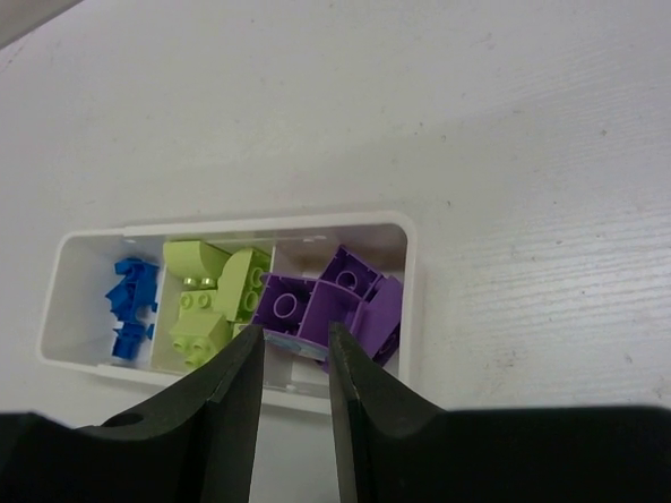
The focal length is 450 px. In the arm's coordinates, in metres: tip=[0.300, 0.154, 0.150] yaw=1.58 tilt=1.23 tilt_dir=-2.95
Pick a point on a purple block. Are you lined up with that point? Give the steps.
Purple block: pixel (347, 271)
Where the gripper would land if lowered vertically: (406, 368)
Offset right in the picture ≈ -0.019 m
Offset up in the picture ≈ 0.052 m
Picture right, in the arm's axes = (cos(yaw), sin(yaw)) = (cos(1.58), sin(1.58)) = (-0.009, 1.000)
Picture up, in the arm's axes = (-sin(yaw), cos(yaw)) = (-1.000, -0.009)
Move = offset right × picture right + offset up × picture up = -0.019 × (-0.009, 1.000) + 0.052 × (-1.000, -0.009) = (-0.052, -0.019) m
Goal = tip + move = (0.300, 0.154) + (-0.052, -0.019) = (0.248, 0.135) m
Distance to move = √((-0.052)² + (-0.019)²) = 0.055 m
Lined up (within 0.02 m)? 0.055 ≥ 0.02, so no
